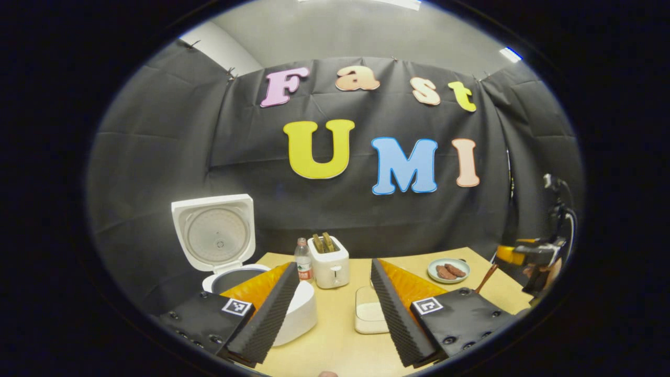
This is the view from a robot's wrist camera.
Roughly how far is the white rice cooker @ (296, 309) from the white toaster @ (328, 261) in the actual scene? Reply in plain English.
I'd say 31.6 cm.
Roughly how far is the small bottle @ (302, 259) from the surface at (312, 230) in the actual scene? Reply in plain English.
I'd say 25.1 cm.
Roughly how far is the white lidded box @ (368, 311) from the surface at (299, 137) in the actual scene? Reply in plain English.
I'd say 91.2 cm.
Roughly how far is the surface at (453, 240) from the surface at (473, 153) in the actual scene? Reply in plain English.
I'd say 62.4 cm.
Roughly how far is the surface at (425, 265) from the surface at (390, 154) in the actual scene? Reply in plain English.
I'd say 68.6 cm.
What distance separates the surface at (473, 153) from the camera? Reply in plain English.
About 73.1 cm.
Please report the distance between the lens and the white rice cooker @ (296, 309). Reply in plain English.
Around 26.4 cm.
